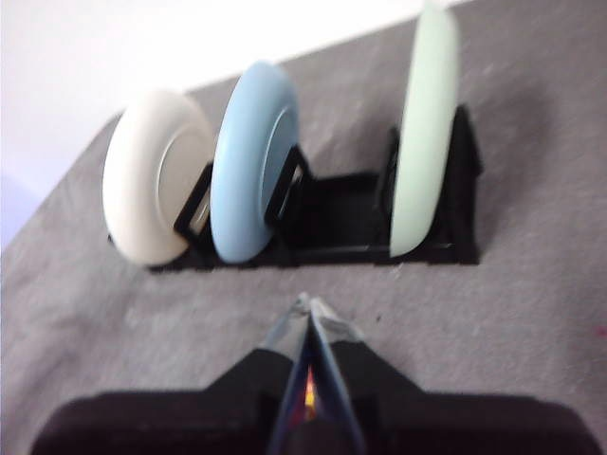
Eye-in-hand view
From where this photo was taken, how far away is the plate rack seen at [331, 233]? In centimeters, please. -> 45.5 centimetres
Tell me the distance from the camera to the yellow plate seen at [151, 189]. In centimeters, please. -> 42.1 centimetres
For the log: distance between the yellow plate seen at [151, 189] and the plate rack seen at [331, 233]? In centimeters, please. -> 18.7 centimetres
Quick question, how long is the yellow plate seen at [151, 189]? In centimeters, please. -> 18.1 centimetres
